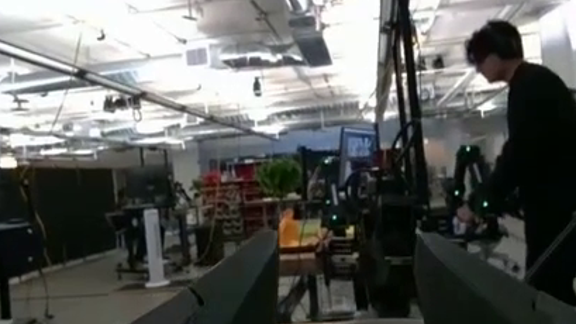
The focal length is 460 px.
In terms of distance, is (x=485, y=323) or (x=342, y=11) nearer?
(x=485, y=323)

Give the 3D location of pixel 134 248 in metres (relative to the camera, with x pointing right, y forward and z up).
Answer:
(-1.987, 6.007, -1.129)

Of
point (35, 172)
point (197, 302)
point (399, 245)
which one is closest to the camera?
point (197, 302)

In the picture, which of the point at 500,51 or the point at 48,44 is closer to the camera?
the point at 500,51

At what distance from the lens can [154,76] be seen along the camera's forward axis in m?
5.695

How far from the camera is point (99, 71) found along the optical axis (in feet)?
18.431

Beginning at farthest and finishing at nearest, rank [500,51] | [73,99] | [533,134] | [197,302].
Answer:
[73,99] > [500,51] > [533,134] > [197,302]

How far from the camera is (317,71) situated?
6023mm

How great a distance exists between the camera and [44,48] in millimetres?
5207

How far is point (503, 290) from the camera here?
73 mm

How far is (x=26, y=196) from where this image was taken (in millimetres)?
4288

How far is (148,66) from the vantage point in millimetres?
5673

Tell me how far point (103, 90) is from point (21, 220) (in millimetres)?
2042

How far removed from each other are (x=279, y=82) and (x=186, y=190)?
1841 mm

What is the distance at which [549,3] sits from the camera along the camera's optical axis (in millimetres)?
4452

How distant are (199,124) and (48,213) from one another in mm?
1998

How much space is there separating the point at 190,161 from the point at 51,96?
1.788m

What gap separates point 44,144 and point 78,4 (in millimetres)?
2007

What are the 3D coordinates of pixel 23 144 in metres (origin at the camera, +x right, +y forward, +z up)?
(-3.099, 5.507, 0.204)

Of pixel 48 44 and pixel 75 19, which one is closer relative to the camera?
pixel 75 19

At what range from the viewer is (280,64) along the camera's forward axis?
18.575ft

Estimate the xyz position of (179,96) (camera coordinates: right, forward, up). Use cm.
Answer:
(-135.1, 583.5, 81.9)

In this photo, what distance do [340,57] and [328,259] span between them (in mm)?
4509
